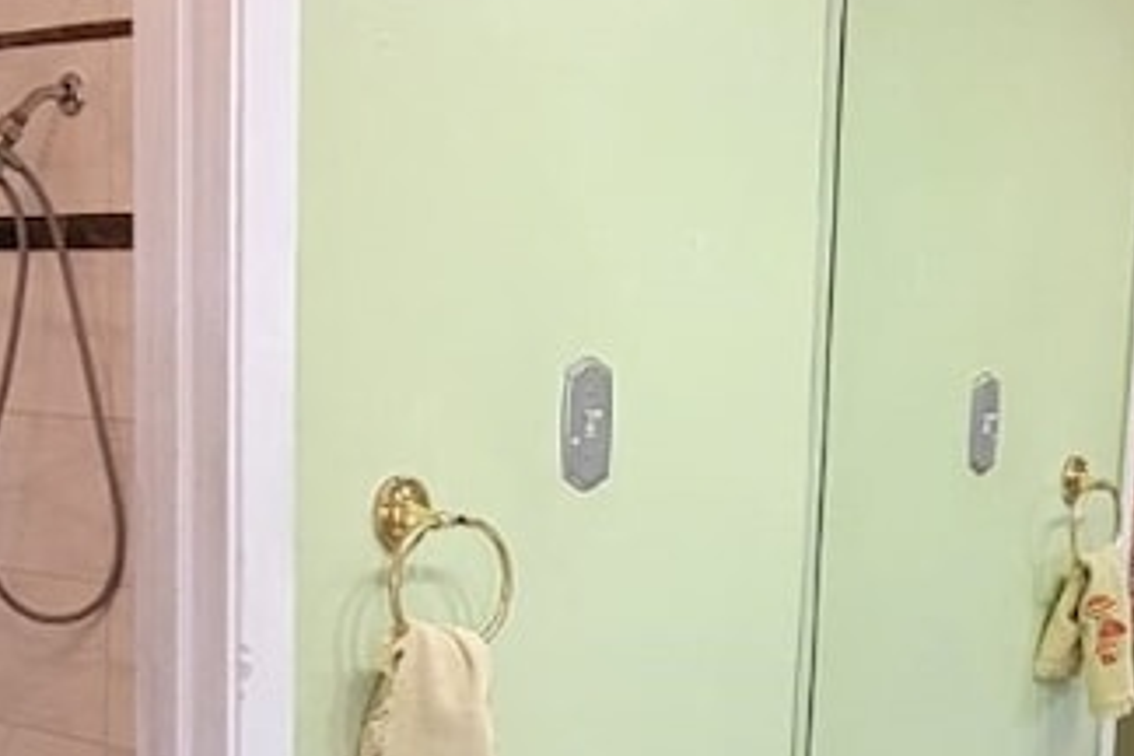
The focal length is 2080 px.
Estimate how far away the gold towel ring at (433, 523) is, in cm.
182.4
